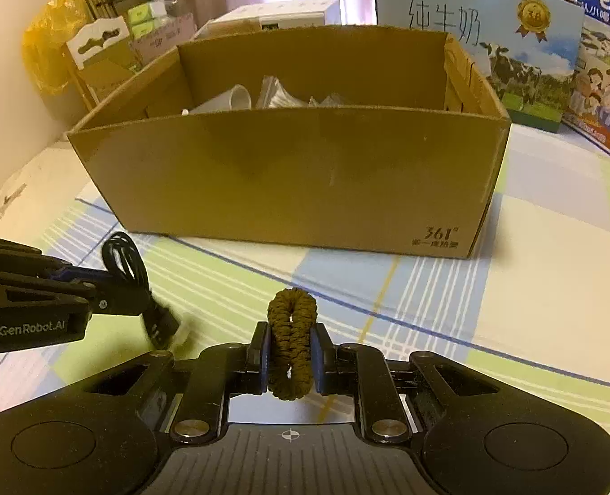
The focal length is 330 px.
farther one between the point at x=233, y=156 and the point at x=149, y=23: The point at x=149, y=23.
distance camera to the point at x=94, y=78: 0.908 m.
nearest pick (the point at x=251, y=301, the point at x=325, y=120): The point at x=325, y=120.
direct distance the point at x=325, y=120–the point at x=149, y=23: 1.339 m.
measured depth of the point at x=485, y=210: 0.207 m.
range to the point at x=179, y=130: 0.203 m.
